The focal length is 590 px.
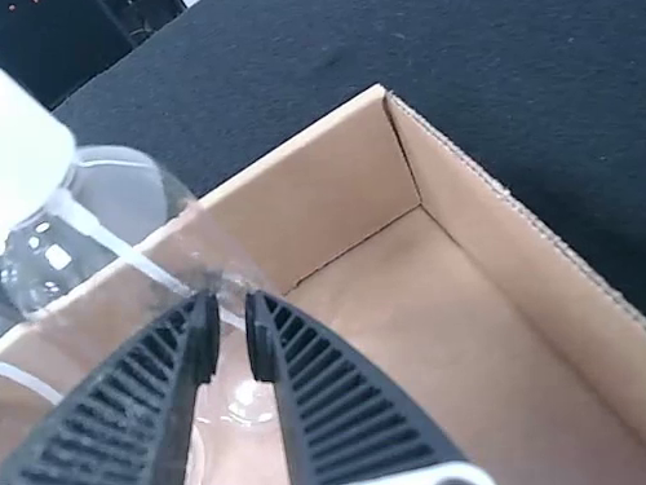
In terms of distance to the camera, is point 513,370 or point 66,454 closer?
point 66,454

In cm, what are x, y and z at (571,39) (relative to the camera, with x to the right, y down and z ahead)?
(8.2, -6.8, 20.2)

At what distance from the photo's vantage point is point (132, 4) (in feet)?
4.173

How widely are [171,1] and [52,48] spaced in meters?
0.323

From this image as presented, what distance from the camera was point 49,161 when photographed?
0.349ft

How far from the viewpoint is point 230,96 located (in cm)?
25.5

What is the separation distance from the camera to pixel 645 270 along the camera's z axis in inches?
6.14

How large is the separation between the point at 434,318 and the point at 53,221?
0.342 feet

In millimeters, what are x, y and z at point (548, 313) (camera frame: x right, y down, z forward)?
(52, 17, 142)

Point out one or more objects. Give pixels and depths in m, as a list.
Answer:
- cardboard box (495, 280): 0.163 m

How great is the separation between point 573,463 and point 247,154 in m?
0.153

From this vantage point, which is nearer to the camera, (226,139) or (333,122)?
(333,122)

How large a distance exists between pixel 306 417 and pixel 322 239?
0.089m

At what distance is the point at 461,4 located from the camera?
0.230 metres

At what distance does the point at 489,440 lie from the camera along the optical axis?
0.147 m

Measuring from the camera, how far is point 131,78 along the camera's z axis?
0.293m

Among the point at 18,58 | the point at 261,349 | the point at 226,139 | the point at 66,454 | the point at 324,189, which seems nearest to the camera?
the point at 66,454

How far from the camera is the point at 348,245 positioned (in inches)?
7.35
